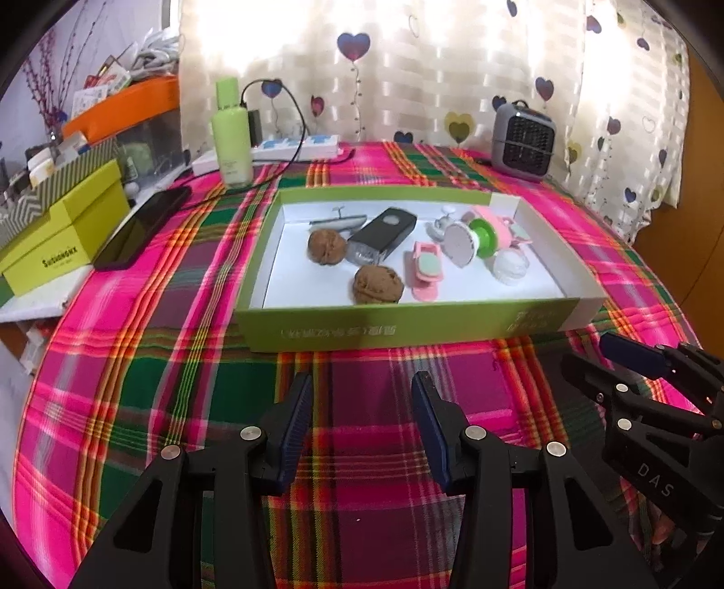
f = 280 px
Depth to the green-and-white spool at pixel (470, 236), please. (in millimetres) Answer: approximately 184 mm
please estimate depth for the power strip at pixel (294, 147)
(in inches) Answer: approximately 14.7 in
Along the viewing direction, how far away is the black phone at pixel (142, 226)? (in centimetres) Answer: approximately 24.5 cm
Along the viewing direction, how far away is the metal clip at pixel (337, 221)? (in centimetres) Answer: approximately 20.4 cm
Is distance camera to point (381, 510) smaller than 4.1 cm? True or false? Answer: false
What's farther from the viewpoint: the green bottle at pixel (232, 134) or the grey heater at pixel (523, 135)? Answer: the grey heater
